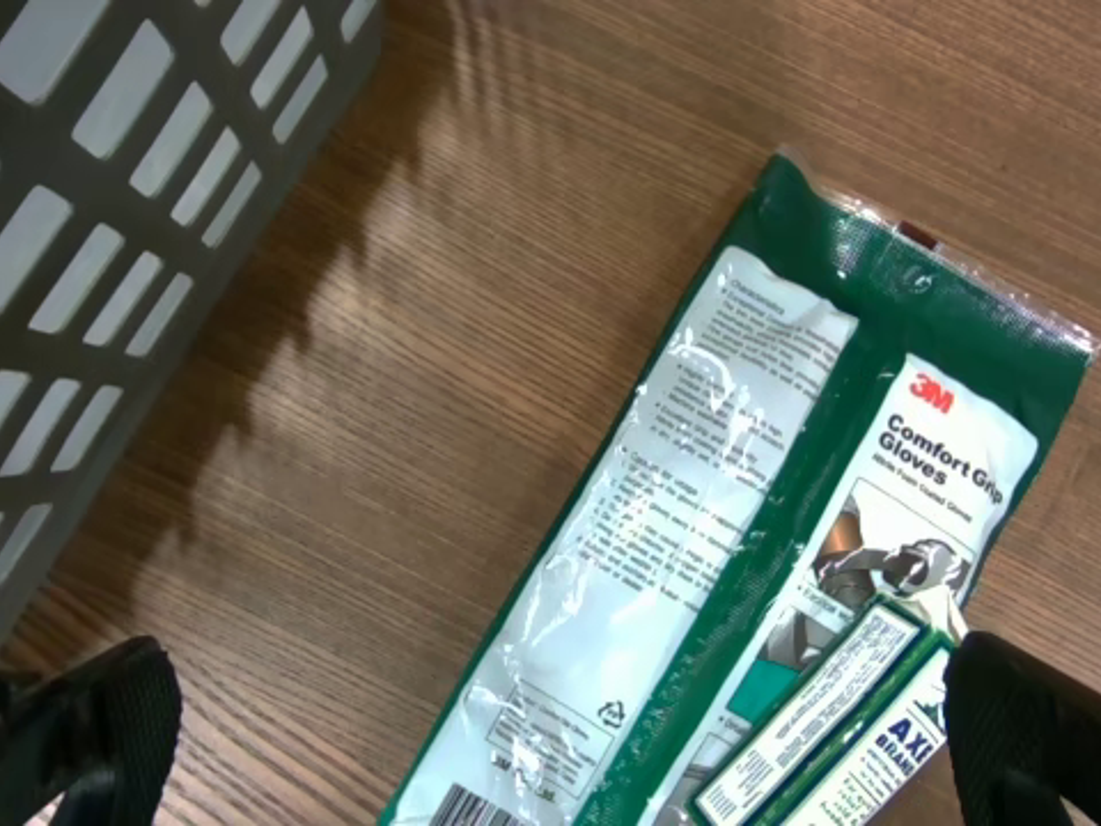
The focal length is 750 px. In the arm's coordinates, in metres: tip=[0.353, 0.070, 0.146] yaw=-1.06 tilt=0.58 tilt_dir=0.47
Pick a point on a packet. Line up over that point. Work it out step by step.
Packet: at (622, 643)
Going straight down, the gripper lands at: (550, 576)
Offset right in the image ≈ 0.022 m
Offset up in the image ≈ -0.019 m
Image right, in the arm's axes = (cos(yaw), sin(yaw)) = (cos(-1.06), sin(-1.06)) = (0.489, -0.872)
Image up, in the arm's axes = (-sin(yaw), cos(yaw)) = (0.872, 0.489)
Move = offset right · image right + offset up · image up = 0.022 · (0.489, -0.872) + (-0.019) · (0.872, 0.489) = (-0.006, -0.028) m
Target = tip + move = (0.353, 0.070) + (-0.006, -0.028) = (0.347, 0.042) m
Distance to move = √((-0.006)² + (-0.028)²) = 0.029 m
Lined up before the move (within 0.02 m)? 0.029 ≥ 0.02, so no
